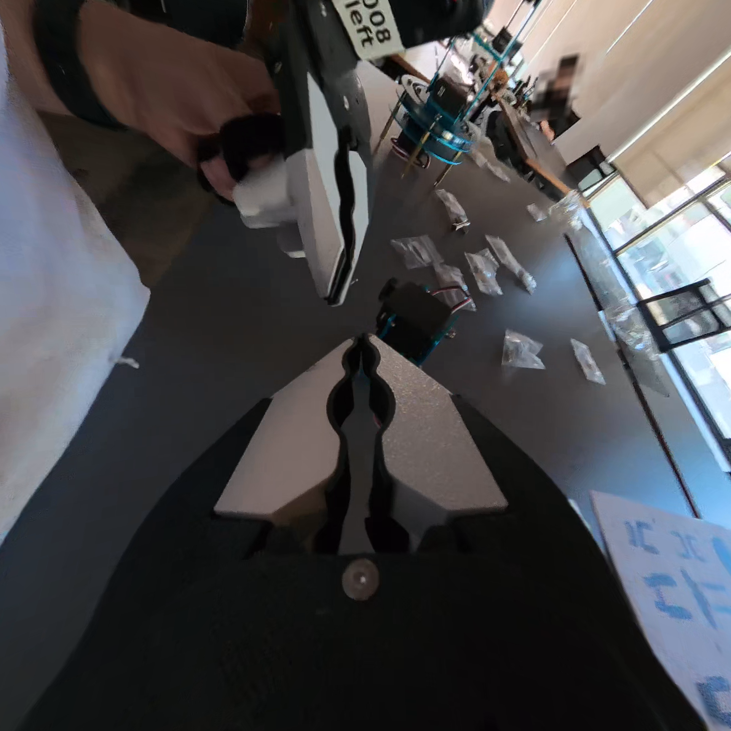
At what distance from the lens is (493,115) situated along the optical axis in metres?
3.24

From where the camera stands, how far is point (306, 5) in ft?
0.47

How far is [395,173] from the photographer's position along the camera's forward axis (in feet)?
1.36

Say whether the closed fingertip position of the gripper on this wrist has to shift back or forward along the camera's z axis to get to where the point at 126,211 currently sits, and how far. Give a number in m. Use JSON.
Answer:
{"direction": "forward", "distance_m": 0.133}

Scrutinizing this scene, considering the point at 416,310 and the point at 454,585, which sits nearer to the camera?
the point at 454,585

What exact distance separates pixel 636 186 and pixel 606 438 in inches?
200.16

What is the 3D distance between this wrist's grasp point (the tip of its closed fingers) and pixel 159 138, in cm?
18.7

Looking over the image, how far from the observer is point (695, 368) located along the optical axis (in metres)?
2.87

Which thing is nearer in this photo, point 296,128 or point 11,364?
point 11,364

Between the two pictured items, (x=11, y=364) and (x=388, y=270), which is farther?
(x=388, y=270)

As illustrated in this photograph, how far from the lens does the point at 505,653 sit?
0.139 feet

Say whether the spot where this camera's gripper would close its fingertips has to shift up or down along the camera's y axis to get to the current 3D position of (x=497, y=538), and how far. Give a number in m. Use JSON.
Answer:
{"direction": "down", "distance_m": 0.047}

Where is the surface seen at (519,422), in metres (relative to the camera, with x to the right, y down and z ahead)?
(0.145, 0.054, 0.290)

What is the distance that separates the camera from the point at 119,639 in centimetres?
4.7

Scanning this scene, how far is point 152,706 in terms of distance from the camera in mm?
38

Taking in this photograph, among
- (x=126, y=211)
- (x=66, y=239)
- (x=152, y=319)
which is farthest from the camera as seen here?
(x=126, y=211)

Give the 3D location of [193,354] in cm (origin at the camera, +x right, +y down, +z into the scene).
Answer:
(-10.0, -0.6, 17.8)

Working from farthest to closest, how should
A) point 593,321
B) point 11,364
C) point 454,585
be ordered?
1. point 593,321
2. point 11,364
3. point 454,585

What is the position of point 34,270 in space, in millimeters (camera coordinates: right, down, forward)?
(-119, -34, 110)

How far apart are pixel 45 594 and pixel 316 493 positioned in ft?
0.42

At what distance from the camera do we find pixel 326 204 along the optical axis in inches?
5.68

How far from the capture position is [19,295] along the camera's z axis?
105 millimetres

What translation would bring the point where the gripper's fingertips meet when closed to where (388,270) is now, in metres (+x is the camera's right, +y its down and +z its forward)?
(0.024, -0.081, 0.152)

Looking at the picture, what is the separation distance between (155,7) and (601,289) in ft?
6.19

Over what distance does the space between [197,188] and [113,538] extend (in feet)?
0.95

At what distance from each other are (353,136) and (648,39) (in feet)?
21.14

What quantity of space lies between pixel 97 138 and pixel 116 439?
91.0 cm
